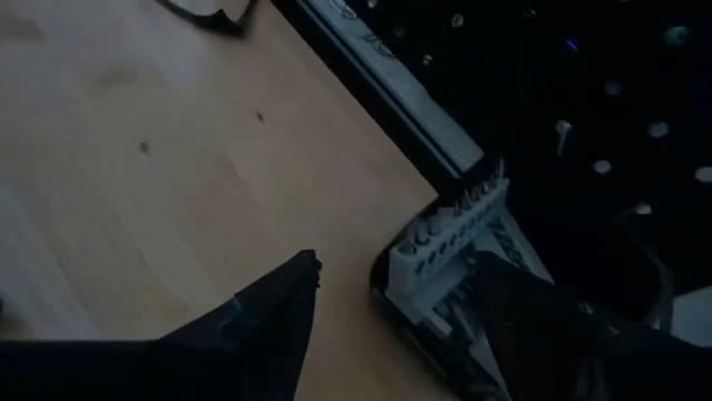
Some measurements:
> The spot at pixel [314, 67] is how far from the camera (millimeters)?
289 millimeters.
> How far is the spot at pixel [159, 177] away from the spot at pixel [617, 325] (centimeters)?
18.4 centimeters.
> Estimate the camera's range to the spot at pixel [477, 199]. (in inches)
6.3 inches.
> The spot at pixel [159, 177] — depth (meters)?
0.175 meters.
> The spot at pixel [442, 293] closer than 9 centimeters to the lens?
No.
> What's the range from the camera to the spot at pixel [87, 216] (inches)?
5.9 inches.
